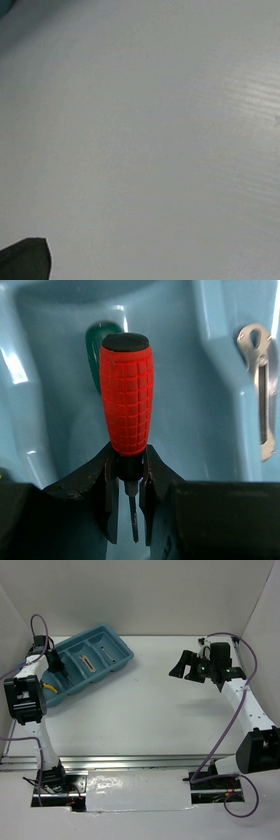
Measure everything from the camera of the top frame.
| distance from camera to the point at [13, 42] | 0.577 m |
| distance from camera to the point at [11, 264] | 0.128 m |
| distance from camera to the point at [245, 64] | 0.385 m |
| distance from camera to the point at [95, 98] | 0.491 m |
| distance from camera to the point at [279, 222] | 0.360 m |
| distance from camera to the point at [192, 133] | 0.416 m |
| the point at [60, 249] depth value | 0.520 m |
